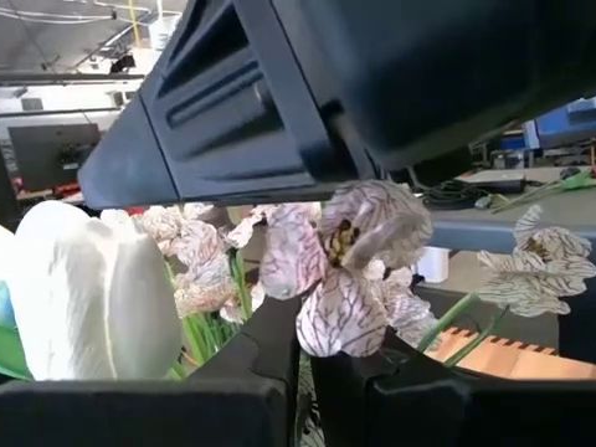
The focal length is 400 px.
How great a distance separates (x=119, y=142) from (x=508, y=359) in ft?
1.890

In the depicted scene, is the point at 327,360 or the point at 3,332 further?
the point at 3,332

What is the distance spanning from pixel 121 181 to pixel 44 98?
17.882ft

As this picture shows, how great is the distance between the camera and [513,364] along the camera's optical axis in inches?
20.61

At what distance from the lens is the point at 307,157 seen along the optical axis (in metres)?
0.064

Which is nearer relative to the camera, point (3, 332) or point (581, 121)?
point (3, 332)

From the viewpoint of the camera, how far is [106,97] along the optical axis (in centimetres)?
499.5

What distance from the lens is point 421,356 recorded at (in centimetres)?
6.7

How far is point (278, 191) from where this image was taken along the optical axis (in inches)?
3.18

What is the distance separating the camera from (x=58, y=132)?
2628 millimetres

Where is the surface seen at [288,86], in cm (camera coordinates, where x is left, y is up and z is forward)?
(0.2, 2.1, 6.1)

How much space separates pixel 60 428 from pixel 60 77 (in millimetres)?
5659

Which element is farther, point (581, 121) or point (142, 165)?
point (581, 121)

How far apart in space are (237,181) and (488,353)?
0.570 meters

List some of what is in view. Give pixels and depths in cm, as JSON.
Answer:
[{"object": "veined blossom", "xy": [349, 262], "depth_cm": 8.2}]

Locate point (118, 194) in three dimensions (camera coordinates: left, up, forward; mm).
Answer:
(47, 8, 101)

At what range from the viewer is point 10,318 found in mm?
122

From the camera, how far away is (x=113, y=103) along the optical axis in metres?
5.052
